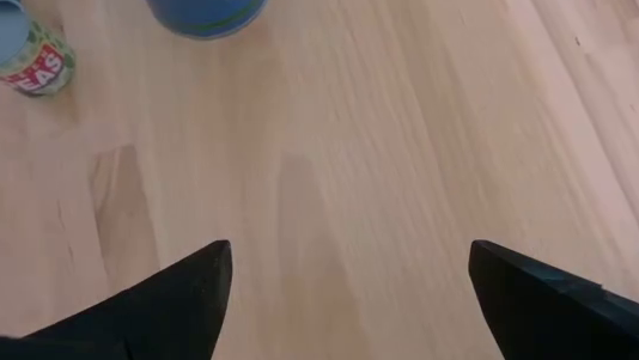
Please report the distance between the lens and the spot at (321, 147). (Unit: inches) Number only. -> 7.3
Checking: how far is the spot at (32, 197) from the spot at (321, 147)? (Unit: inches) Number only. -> 11.5
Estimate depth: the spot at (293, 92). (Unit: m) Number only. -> 0.193
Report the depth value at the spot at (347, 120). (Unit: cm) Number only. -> 18.9
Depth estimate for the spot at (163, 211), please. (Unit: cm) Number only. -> 32.9
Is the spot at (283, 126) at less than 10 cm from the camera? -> Nope
